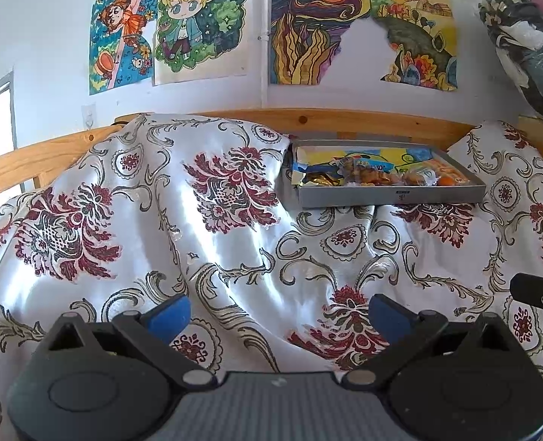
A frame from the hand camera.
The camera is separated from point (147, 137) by 41.3 centimeters.
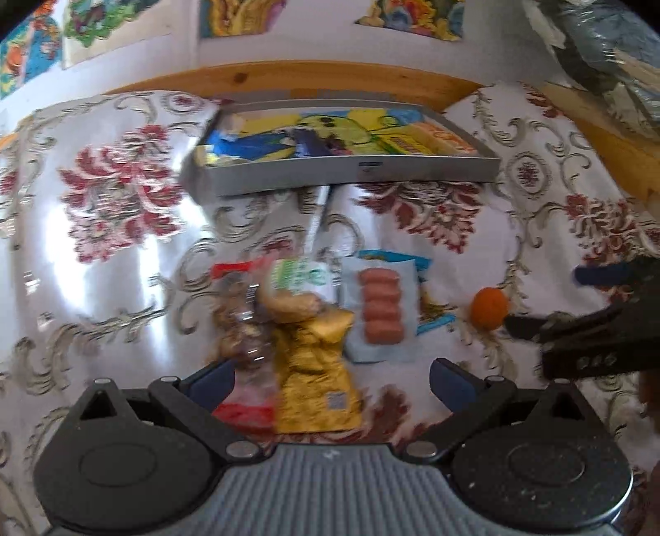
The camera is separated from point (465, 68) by 49.2 centimeters.
